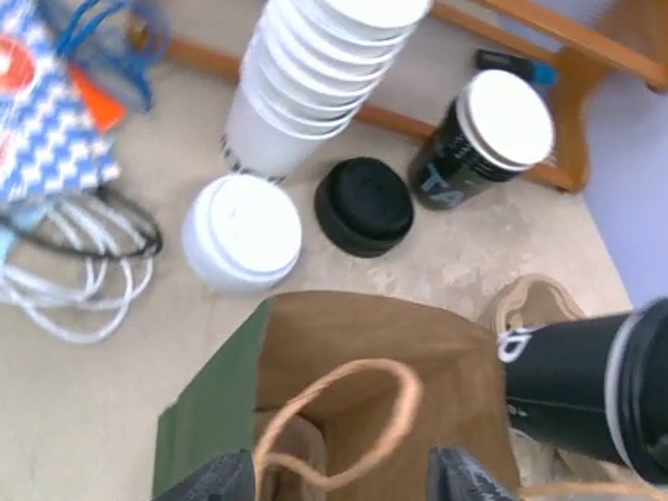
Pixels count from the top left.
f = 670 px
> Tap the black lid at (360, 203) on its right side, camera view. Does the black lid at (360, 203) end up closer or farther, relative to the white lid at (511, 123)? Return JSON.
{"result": "farther"}
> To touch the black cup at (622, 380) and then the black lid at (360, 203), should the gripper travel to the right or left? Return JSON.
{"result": "left"}
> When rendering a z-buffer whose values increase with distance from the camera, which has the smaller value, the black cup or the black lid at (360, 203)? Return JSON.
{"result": "the black cup"}
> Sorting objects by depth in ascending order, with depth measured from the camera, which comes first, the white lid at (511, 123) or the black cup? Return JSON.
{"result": "the black cup"}
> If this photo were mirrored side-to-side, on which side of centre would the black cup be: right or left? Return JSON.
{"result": "left"}
